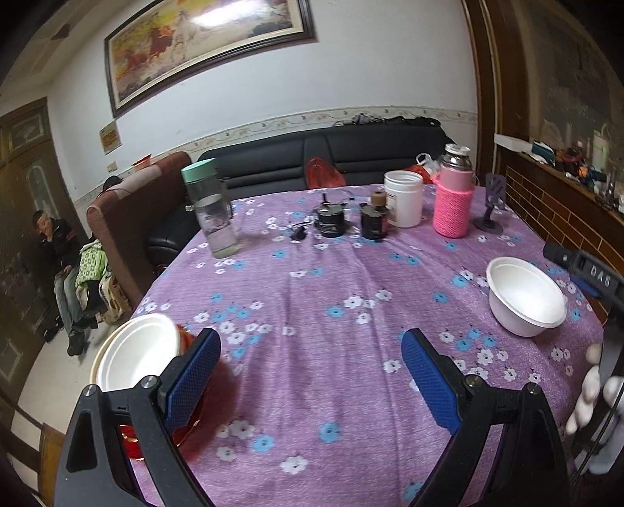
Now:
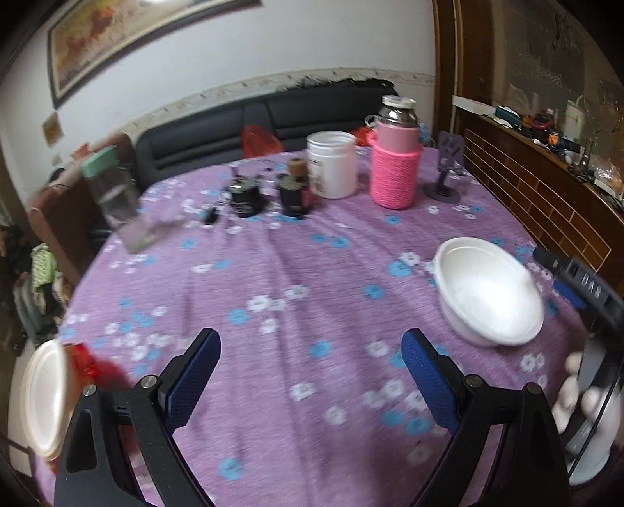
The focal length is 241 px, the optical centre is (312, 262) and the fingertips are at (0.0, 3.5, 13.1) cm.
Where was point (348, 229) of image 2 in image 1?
[419, 251]
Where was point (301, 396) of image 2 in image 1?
[391, 370]
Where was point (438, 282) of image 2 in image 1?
[490, 285]
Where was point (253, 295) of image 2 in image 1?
[347, 296]
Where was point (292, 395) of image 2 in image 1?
[384, 369]
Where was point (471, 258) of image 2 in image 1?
[513, 273]
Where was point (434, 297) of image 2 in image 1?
[486, 301]
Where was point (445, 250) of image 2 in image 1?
[493, 265]
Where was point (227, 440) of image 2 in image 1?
[326, 408]
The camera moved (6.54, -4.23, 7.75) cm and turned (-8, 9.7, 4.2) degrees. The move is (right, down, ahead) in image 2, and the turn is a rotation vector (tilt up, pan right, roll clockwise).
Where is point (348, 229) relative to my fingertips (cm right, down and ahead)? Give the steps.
Match in image 1: (419, 251)
Lens distortion: too large to triangulate
Depth by eye: about 35.7 cm
Right of the camera: about 5.5 cm
Down from the camera: about -5.0 cm
Offset = (right, down, depth) - fingertips = (5.5, -5.0, 35.7) - (0.0, 3.5, 13.1) = (5.5, -8.5, 22.6) cm
Would the fingertips close on that exact spot? no
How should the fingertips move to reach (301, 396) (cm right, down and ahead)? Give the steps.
Match in image 1: (391, 370)
Lens distortion: noticeable, but triangulation still works here
With the camera's turn undone = (391, 370) rotated by (8, -9.7, -4.2) degrees = (351, 324)
Shift in y = 324 - 396 = -72 px
Pixels from centre = 324 - 262 = 62 px
Depth = (focal length * move down - pixels from centre * move ahead) / shift = (241 * (-4.23) - 62 * 7.75) / (-72) = (-1019.43 - 480.5) / (-72) = -1499.93 / (-72) = 20.8 cm
Right of the camera: about -1.0 cm
Down from the camera: about 13.0 cm
Offset = (right, down, depth) - fingertips = (-1.0, 13.0, 20.8) - (0.0, 3.5, 13.1) = (-1.0, 9.5, 7.7) cm
Would the fingertips close on that exact spot? no
